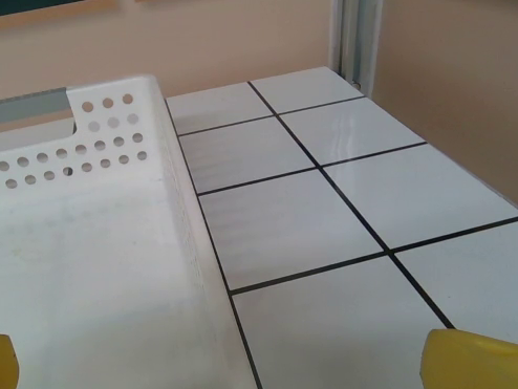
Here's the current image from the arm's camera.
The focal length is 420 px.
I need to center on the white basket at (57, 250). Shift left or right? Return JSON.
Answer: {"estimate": "left"}
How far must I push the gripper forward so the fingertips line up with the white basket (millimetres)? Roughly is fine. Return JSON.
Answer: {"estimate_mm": 166}
